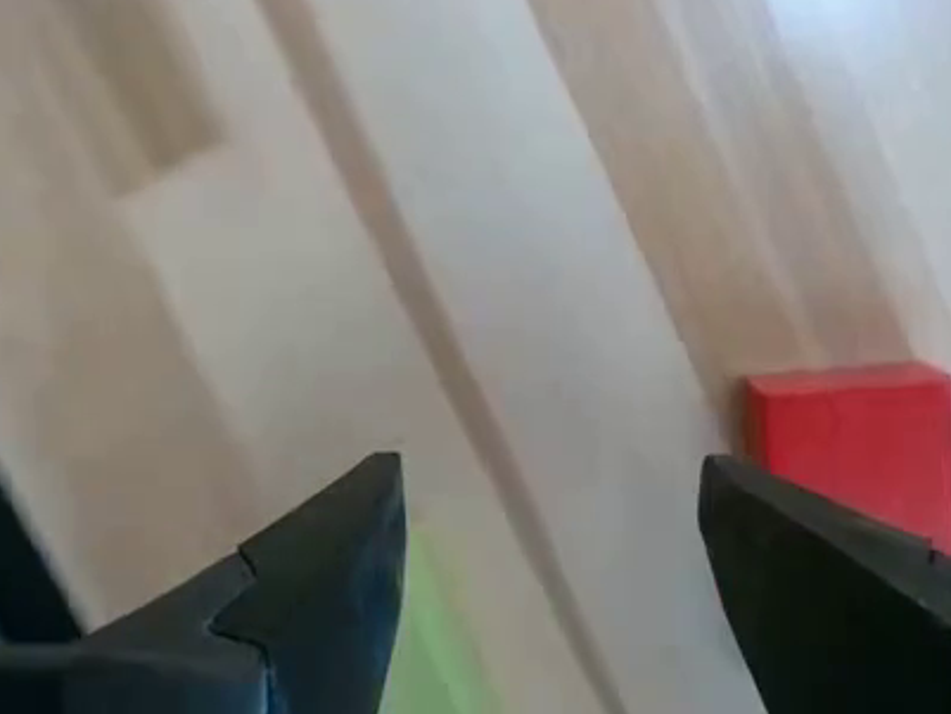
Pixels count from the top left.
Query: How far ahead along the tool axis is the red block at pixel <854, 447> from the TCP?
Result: approx. 1.4 cm
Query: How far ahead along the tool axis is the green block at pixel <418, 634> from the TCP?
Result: approx. 2.4 cm
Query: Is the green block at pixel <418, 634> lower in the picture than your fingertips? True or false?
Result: true
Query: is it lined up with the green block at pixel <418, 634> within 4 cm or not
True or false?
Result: false
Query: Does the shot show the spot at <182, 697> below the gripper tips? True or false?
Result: true
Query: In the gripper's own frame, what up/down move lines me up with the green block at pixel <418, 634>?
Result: down 4.7 cm
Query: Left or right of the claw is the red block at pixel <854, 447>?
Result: right
